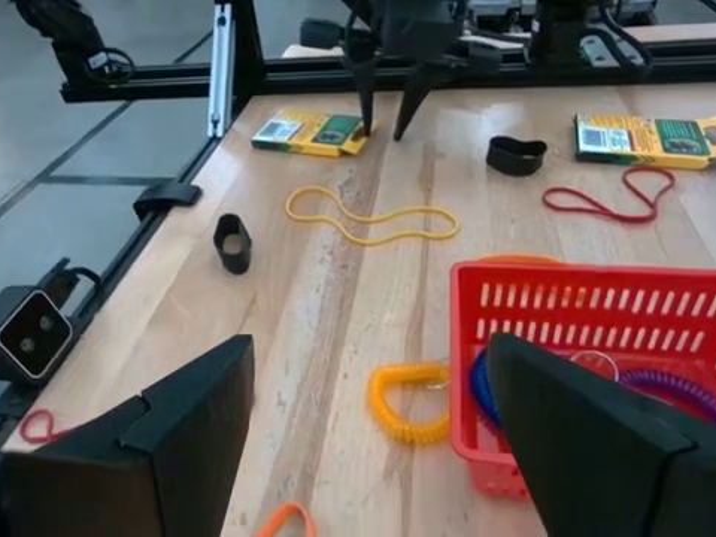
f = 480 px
For a straight-on approach to the white label at 600,140, shift the end effector 23.4 centimetres to the right and 1.4 centimetres up.
In the photo, the red basket at 700,325 is found to the right of the gripper.
The gripper's remaining advance to be level with the red basket at 700,325 is 13.0 centimetres.
The white label at 600,140 appears at a camera distance of 42.5 centimetres.
